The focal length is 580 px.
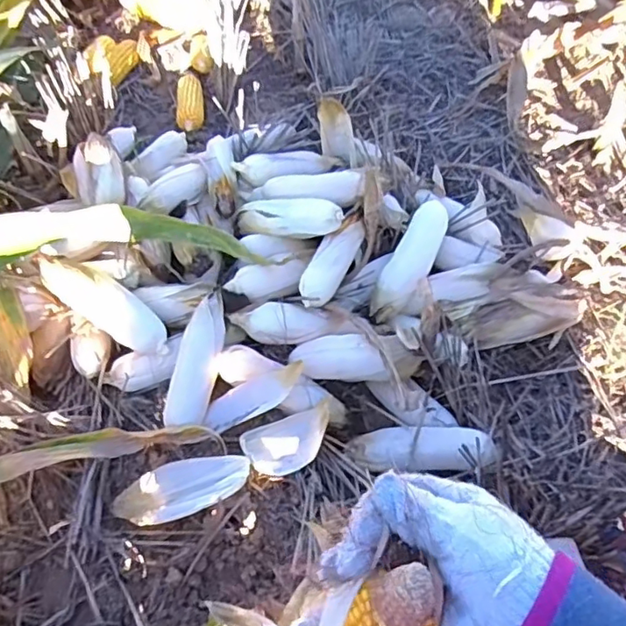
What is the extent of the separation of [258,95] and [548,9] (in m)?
0.693

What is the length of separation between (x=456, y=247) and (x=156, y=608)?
27.76 inches

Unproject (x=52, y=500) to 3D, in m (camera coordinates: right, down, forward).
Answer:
(-0.369, 0.265, 0.818)

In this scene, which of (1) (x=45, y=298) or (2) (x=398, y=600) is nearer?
(2) (x=398, y=600)

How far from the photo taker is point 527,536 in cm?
30.5

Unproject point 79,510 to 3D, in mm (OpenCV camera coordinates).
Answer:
(-314, 266, 776)

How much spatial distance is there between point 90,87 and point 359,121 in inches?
20.95

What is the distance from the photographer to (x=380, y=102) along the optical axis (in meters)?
1.220

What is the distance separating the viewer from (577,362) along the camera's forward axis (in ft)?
2.926

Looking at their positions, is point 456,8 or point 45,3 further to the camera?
point 456,8

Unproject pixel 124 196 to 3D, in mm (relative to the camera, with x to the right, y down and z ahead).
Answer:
(-316, -194, 966)

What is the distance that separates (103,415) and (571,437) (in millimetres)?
677

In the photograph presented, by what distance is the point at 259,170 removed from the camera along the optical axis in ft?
3.392

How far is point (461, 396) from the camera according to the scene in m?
0.839

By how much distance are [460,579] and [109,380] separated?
0.685m

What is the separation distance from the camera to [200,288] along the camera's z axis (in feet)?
2.931

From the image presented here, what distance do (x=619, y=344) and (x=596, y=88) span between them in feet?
2.095

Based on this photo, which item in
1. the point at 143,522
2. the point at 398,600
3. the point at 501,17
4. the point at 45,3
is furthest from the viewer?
the point at 501,17

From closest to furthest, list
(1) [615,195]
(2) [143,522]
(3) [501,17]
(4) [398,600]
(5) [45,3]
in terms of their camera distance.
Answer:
1. (4) [398,600]
2. (2) [143,522]
3. (1) [615,195]
4. (5) [45,3]
5. (3) [501,17]

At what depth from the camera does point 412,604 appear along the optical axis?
0.965 feet

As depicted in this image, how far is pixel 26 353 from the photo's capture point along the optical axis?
0.849 m

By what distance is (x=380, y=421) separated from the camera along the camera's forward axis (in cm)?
87.4

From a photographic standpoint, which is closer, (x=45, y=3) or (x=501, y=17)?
(x=45, y=3)
